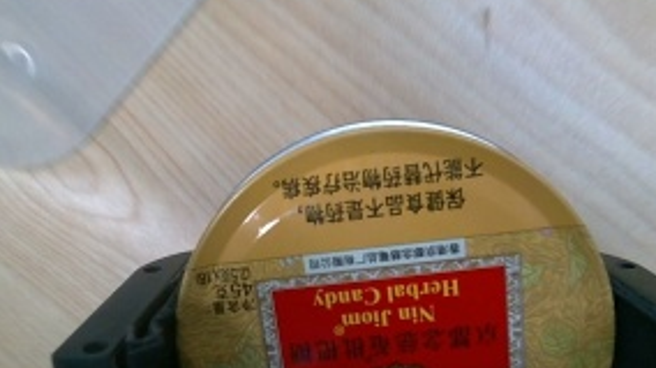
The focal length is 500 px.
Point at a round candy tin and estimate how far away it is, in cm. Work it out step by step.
Location: (396, 313)
Edges: (179, 320), (610, 320)
Apparent size = 610 - 179 = 431 px
Actual size: about 6.5 cm
Distance from the camera = focal length * actual size / apparent size = 500 * 6.5 / 431 = 7.5 cm
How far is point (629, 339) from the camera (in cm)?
7.7
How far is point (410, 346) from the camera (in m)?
0.075
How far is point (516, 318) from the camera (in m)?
0.075
